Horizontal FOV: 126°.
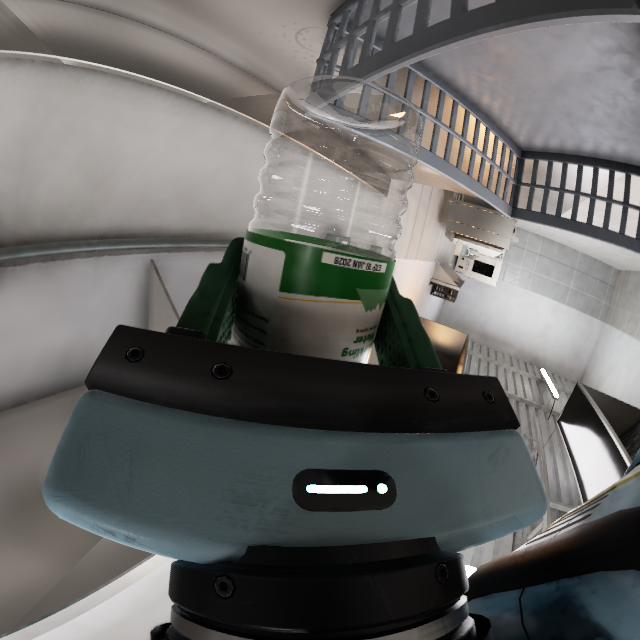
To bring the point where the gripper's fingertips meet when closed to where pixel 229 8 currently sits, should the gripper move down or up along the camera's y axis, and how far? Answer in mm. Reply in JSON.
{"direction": "up", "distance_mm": 369}

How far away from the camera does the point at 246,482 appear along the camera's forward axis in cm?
4.1

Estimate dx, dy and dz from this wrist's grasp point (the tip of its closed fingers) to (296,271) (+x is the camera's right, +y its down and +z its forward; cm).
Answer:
(-0.2, 1.2, -5.6)

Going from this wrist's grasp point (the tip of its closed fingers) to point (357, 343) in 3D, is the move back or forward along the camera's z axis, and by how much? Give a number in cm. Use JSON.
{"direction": "back", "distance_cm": 4.1}

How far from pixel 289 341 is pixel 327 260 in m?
0.031

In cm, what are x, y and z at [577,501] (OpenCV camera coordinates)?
(305.6, 215.4, 196.7)

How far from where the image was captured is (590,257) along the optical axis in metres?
4.303

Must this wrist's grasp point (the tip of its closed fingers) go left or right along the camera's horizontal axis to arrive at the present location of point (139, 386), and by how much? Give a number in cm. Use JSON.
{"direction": "left", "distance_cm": 3.1}

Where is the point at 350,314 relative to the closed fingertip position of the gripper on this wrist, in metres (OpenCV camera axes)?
(0.016, 0.026, -0.049)

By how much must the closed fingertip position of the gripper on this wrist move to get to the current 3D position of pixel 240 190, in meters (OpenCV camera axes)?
(-0.160, -0.242, 0.398)

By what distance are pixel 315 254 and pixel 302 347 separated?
0.033 meters

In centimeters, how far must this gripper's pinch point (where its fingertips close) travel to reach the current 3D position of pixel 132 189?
39.3

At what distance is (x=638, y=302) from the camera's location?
2997 millimetres

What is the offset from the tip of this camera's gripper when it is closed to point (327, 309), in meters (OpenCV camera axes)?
(0.008, 0.025, -0.052)

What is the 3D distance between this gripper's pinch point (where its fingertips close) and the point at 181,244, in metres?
0.396

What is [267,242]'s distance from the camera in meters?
0.095

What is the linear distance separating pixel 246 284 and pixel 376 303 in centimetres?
4.9

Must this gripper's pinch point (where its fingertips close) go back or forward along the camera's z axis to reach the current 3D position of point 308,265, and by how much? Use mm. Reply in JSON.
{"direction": "back", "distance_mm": 58}

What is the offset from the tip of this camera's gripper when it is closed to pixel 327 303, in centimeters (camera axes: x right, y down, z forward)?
(0.8, 2.3, -5.3)

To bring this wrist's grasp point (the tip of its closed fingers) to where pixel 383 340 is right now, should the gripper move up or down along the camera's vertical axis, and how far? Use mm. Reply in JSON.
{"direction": "down", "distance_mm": 37}
